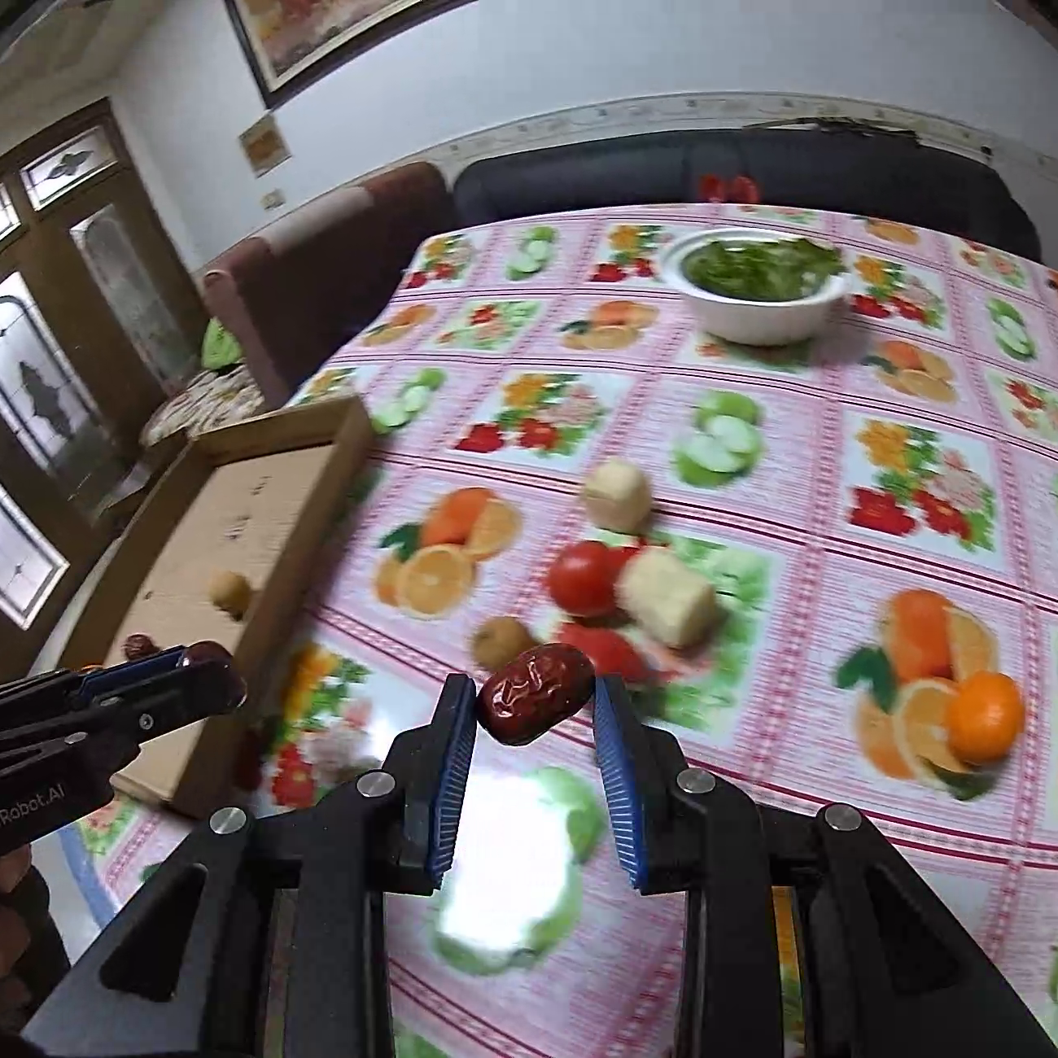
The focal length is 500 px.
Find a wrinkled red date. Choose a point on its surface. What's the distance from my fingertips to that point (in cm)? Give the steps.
Where the fingertips would meet: at (535, 697), depth ≈ 12.9 cm
Wrinkled red date: at (535, 702), depth ≈ 11.6 cm
Forward = object depth - fingertip depth = 11.6 - 12.9 = -1.3 cm
Right of the fingertips ≈ 0.0 cm
Down from the fingertips ≈ -0.2 cm
Distance = √(forward² + right² + down²) = √((-1.3)² + 0.0² + (-0.2)²) = 1.3 cm
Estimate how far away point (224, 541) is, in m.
0.323
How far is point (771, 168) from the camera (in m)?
0.896
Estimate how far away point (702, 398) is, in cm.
29.3
